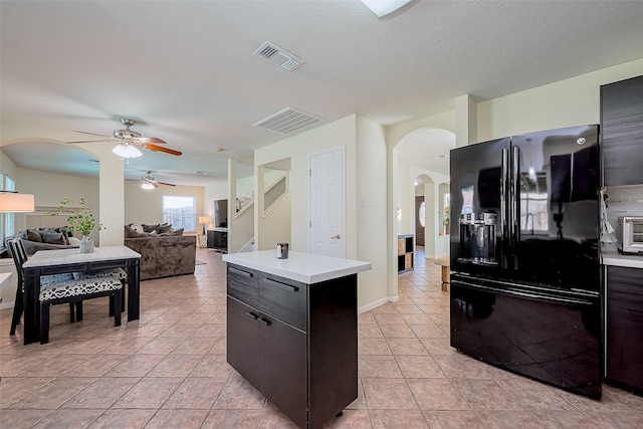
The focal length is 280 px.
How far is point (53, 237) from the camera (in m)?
4.910
